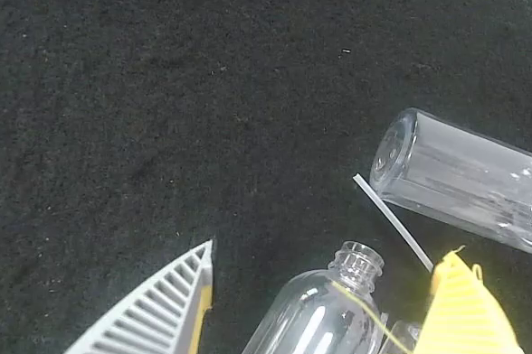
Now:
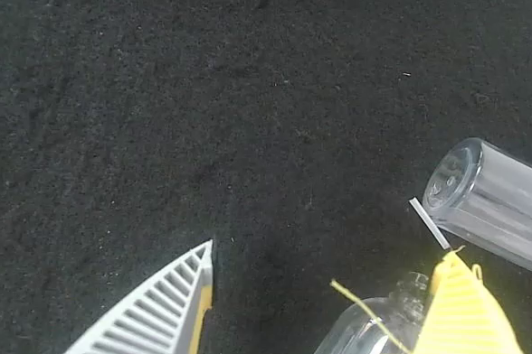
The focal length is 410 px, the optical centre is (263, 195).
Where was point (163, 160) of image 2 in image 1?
[99, 160]
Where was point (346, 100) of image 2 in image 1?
[286, 82]
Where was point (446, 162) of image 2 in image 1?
[388, 135]
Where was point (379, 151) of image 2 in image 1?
[323, 130]
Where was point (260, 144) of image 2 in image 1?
[200, 134]
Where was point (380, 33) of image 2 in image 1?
[317, 12]
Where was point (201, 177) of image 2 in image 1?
[141, 174]
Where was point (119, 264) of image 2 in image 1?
[60, 271]
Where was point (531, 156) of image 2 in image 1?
[476, 122]
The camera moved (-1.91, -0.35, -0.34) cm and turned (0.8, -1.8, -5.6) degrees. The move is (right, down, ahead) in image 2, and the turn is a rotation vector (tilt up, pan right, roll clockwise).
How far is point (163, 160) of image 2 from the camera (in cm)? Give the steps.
In image 1: (99, 160)
Lens distortion: small
With the camera's turn undone = (99, 160) rotated by (-0.8, 1.8, 5.6) degrees = (118, 151)
Shift in x = 118 − 163 = -45 px
Pixels from centre = 118 − 263 = -145 px
Depth = (focal length × move right − pixels from centre × move ahead) ÷ shift = (410 × (-1.91) − (-145) × (-0.34)) ÷ (-45) = (-783.1 − 49.3) ÷ (-45) = -832.4 ÷ (-45) = 18.5 cm
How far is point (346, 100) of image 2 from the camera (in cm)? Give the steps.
In image 1: (286, 82)
Lens distortion: small
With the camera's turn undone = (286, 82) rotated by (-0.8, 1.8, 5.6) degrees = (309, 91)
Shift in x = 309 − 346 = -37 px
Pixels from centre = 309 − 263 = 46 px
Depth = (focal length × move right − pixels from centre × move ahead) ÷ shift = (410 × (-1.91) − 46 × (-0.34)) ÷ (-37) = (-783.1 − (-15.64)) ÷ (-37) = -767.46 ÷ (-37) = 20.7 cm
